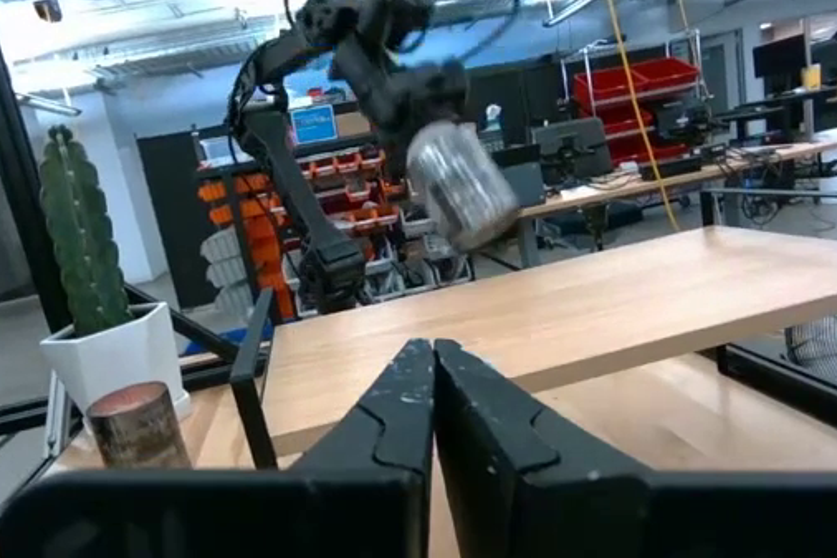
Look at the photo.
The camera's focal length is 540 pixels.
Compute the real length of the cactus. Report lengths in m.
0.237 m.
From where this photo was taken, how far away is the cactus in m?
0.601 m.
